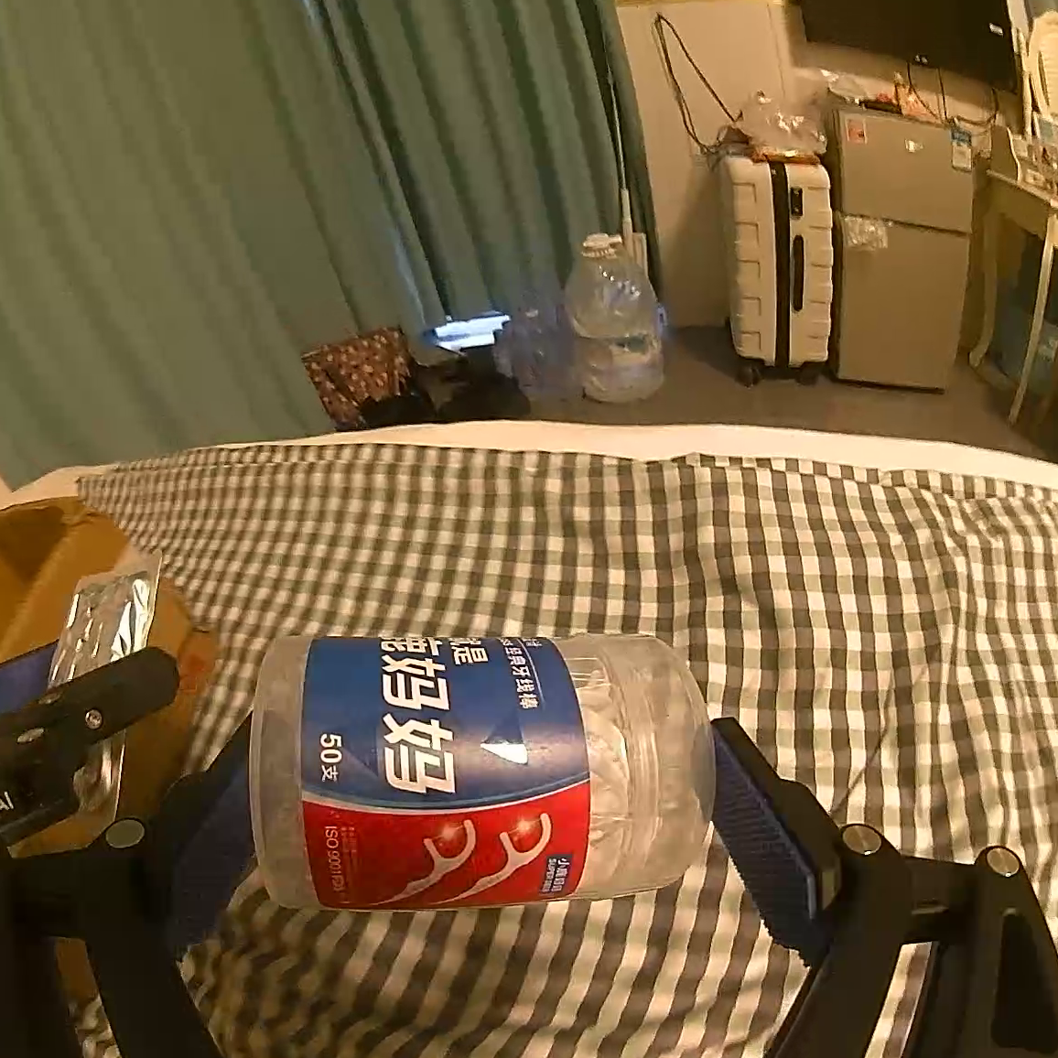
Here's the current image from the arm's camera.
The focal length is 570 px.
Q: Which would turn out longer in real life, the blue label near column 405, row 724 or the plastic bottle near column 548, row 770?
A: The plastic bottle.
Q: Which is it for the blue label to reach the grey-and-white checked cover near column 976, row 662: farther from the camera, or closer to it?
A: Farther.
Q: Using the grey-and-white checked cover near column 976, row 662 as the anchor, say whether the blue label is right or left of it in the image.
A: Left.
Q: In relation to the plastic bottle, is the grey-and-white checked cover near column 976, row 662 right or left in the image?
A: Right.
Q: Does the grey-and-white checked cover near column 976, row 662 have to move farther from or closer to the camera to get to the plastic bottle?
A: Closer.
